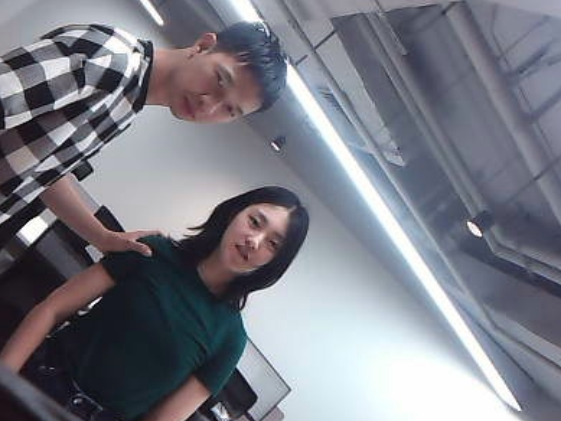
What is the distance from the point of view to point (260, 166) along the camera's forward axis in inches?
223.88

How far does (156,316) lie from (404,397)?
4.093 m

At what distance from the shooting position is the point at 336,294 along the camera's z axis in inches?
210.72

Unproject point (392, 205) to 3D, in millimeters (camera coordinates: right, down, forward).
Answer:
(848, -39, 4953)

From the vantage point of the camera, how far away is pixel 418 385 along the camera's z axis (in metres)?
5.282

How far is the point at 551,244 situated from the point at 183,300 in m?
3.790

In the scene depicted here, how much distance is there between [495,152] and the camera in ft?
15.134

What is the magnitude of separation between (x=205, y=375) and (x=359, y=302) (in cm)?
391.4

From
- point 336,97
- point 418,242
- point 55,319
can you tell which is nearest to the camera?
point 55,319

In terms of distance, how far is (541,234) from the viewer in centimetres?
483.1

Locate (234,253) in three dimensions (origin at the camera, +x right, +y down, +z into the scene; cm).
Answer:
(-11.0, 10.1, 156.8)

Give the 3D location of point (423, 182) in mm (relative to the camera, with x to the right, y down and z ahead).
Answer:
(1122, -222, 5163)

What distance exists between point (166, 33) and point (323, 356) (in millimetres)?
3200

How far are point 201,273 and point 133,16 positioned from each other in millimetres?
4949

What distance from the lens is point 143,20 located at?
598.5 centimetres

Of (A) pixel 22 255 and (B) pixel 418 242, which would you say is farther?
(B) pixel 418 242

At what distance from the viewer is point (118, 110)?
1297 millimetres

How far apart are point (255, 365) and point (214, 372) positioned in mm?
2983

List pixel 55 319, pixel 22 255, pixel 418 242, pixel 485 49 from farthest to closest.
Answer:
pixel 418 242 → pixel 485 49 → pixel 22 255 → pixel 55 319

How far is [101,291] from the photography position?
1562 mm

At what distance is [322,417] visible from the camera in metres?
4.942

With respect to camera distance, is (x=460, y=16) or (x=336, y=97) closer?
(x=460, y=16)

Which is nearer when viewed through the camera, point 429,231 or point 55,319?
point 55,319
